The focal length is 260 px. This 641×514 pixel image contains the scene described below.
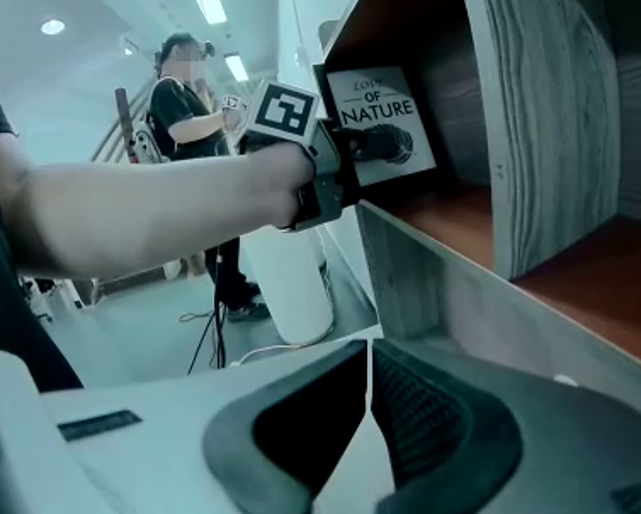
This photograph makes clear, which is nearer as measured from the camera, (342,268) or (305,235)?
(305,235)

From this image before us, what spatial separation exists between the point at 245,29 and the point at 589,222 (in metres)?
3.886

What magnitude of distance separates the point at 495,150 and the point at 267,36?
13.081ft

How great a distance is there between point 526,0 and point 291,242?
3.650ft

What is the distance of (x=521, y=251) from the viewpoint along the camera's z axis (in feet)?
0.346

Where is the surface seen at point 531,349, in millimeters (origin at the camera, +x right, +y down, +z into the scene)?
(263, 133, 264)

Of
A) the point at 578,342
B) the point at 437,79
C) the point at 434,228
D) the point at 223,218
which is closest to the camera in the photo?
the point at 578,342

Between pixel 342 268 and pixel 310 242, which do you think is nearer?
pixel 310 242

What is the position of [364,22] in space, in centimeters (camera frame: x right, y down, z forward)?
(3.7, -23.7, 19.4)

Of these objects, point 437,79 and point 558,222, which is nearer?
point 558,222

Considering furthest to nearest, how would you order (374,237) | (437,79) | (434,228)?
(374,237), (437,79), (434,228)

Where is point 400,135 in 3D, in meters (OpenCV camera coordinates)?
(0.110, -0.170, 0.320)

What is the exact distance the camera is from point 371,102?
31.4 centimetres

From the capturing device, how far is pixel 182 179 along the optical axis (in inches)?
8.20

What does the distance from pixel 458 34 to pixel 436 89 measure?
8.5 centimetres

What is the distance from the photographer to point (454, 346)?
47.5cm

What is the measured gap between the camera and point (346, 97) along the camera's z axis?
1.028 feet

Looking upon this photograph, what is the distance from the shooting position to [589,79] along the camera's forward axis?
73 mm

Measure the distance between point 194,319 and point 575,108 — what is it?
203.9cm

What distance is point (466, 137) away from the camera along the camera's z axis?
26.1cm

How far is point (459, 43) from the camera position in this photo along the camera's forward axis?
201mm

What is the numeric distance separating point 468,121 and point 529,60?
212 mm

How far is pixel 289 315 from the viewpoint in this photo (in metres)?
1.267
